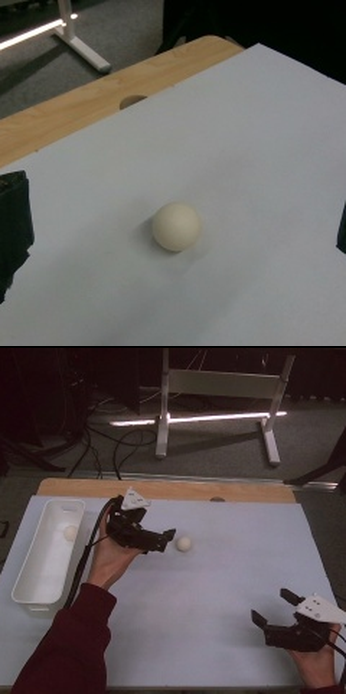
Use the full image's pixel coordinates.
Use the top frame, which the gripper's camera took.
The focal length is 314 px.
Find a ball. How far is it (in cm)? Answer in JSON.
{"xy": [177, 225], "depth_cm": 24.5}
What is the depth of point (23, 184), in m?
0.083
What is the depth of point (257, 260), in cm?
26.6
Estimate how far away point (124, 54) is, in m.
1.712
